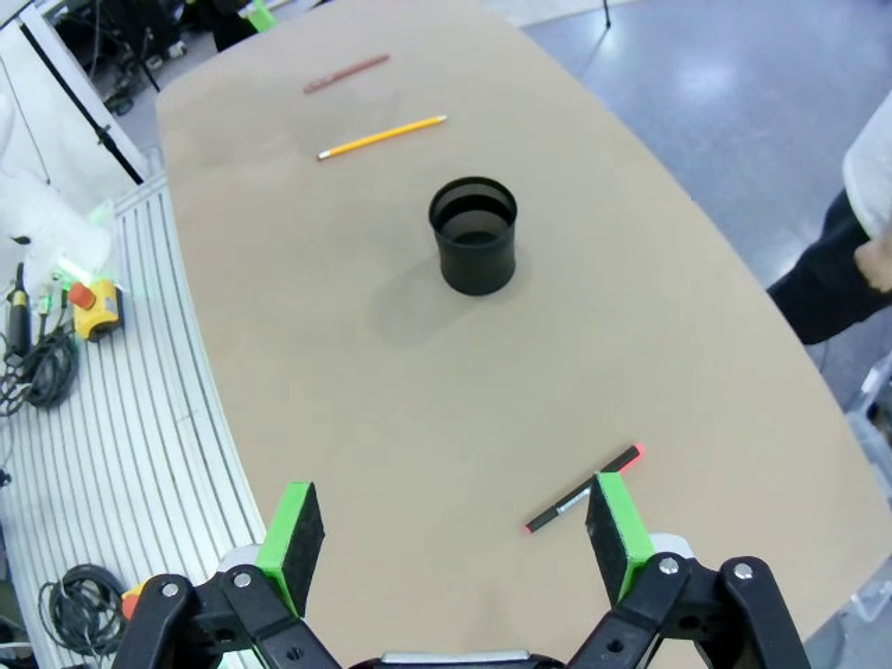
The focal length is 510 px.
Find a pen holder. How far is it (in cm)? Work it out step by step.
Position in the image: (471, 215)
Opposite edges: (473, 177), (473, 294)
Size in the image = 294 - 177 = 117 px
Real size: about 12.0 cm
Depth = focal length * real size / size in the image = 510 * 12.0 / 117 = 52.3 cm
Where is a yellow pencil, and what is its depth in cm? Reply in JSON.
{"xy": [435, 119], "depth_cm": 63.4}
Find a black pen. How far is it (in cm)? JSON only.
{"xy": [633, 452], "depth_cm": 45.0}
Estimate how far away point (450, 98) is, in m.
0.65
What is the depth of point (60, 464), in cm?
65.6
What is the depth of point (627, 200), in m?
0.56
